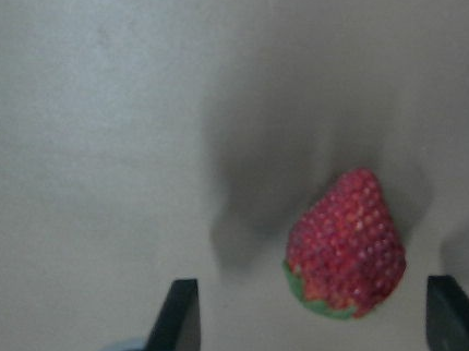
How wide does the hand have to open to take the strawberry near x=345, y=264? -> Approximately 32 millimetres.
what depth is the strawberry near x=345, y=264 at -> Approximately 126 millimetres.
